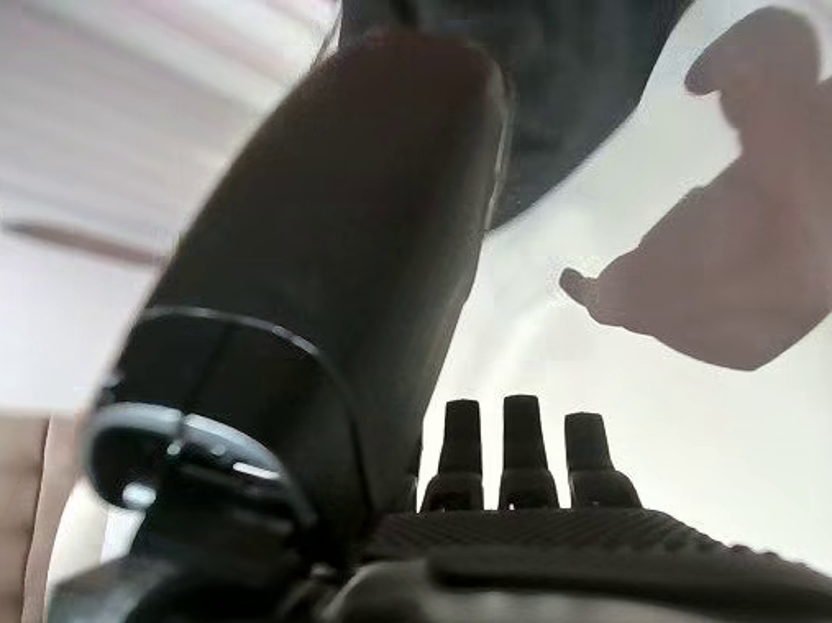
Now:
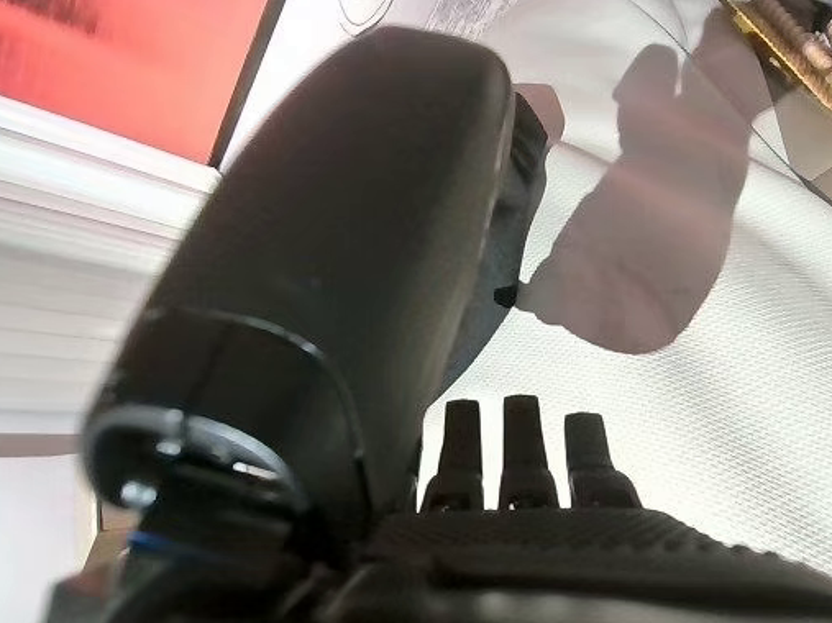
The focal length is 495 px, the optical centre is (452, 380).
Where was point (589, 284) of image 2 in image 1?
[724, 100]
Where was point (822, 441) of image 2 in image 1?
out of view
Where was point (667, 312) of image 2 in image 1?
[805, 141]
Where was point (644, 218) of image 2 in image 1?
[808, 37]
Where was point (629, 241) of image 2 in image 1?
[783, 59]
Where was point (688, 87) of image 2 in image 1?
out of view
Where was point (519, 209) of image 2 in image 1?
out of view
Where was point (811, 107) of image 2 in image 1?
out of view
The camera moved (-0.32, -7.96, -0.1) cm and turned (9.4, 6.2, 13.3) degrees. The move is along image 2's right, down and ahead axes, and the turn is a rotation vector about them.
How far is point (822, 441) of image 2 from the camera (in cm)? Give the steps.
In image 1: out of view, so can't triangulate
Depth ≈ 27.6 cm
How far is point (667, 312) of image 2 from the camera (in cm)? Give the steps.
In image 1: (805, 141)
Lens distortion: small
Corrected for the turn = (805, 141) rotated by (-9.4, -6.2, -13.3) degrees = (663, 187)
Parallax in y = 187 - 312 = -125 px
Pixels from centre = 187 - 380 = -193 px
Depth = (focal length * move down - pixels from centre * move ahead) / parallax = (495 * (-7.96) - (-193) * (-0.1)) / (-125) = (-3940.2 - 19.3) / (-125) = -3959.5 / (-125) = 31.7 cm
